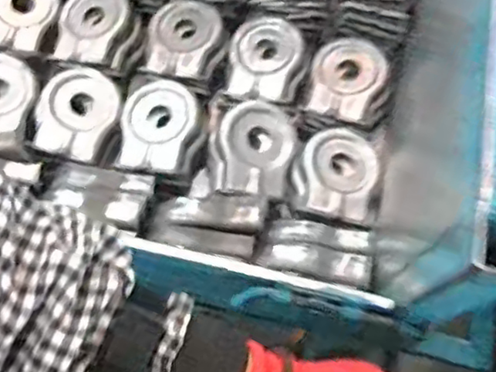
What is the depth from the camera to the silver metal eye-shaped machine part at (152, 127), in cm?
76.3
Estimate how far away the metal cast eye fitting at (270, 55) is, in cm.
81.4
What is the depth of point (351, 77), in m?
0.791
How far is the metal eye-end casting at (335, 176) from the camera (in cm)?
75.0
